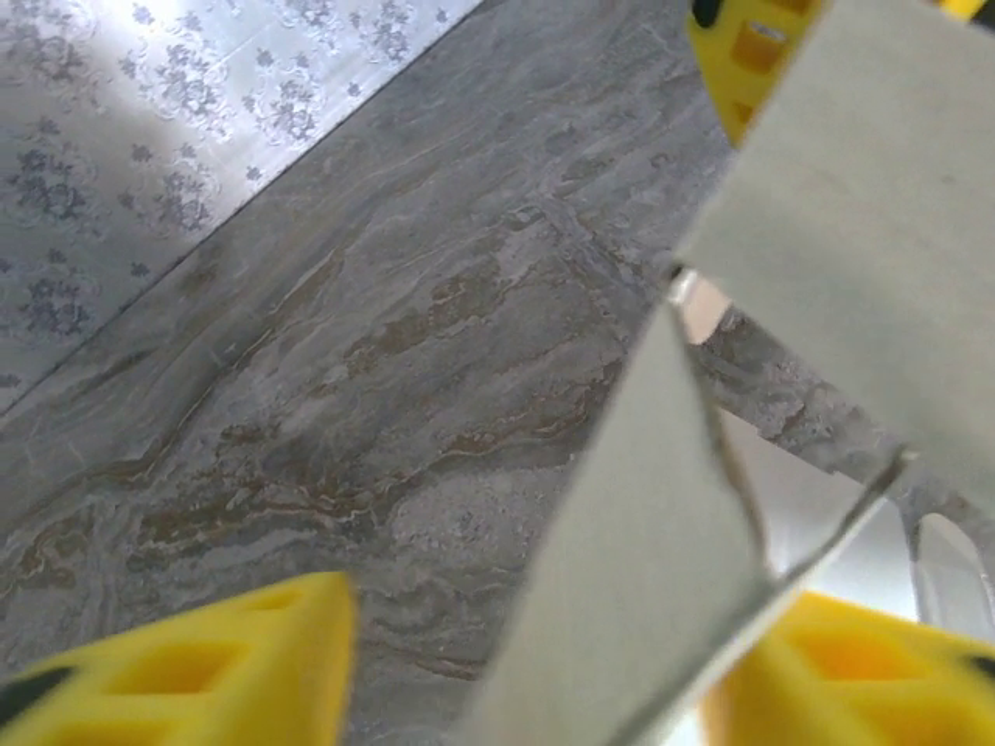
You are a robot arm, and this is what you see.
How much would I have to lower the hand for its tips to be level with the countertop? roughly 211 millimetres
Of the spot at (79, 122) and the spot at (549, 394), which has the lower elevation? the spot at (549, 394)
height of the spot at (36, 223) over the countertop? roughly 84 millimetres
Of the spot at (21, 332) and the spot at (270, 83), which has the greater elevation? the spot at (270, 83)
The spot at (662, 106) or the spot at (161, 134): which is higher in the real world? the spot at (161, 134)
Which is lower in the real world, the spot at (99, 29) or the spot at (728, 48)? the spot at (99, 29)
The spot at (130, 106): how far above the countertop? roughly 106 millimetres
